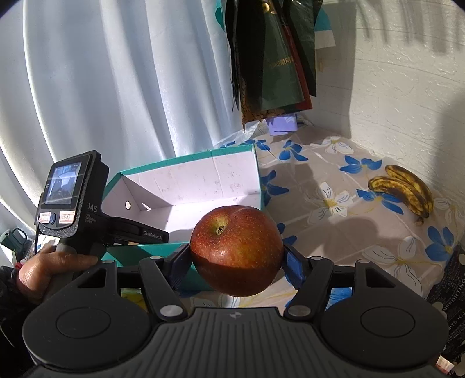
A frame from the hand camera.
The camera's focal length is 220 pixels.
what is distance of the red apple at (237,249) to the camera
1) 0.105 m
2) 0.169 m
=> 1)
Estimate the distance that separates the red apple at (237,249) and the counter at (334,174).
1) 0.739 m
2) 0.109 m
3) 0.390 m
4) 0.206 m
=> 3)
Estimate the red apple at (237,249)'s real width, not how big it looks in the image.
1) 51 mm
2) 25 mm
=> 1)
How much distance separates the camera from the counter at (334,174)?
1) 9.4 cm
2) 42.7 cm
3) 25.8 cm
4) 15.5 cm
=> 2)
